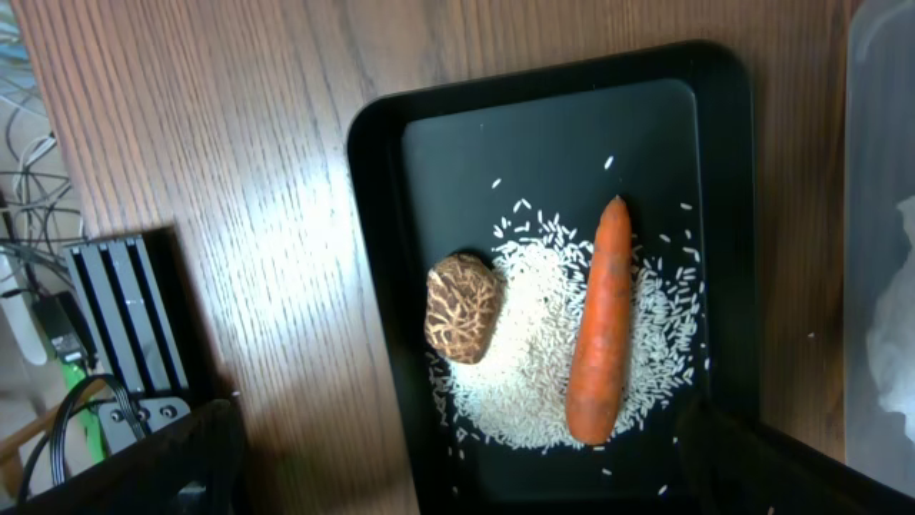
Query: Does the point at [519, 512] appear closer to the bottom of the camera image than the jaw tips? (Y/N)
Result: Y.
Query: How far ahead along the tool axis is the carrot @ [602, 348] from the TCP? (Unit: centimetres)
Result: Approx. 13.3 centimetres.
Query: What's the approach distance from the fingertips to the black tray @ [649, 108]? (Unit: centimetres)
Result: Roughly 17.9 centimetres.
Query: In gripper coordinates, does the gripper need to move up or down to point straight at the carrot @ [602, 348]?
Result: Go down.
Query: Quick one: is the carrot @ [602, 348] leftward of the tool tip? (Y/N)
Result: N
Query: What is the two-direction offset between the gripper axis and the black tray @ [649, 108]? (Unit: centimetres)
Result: It's 9.8 centimetres right and 3.7 centimetres up.
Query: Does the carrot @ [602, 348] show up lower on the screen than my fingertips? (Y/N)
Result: N.
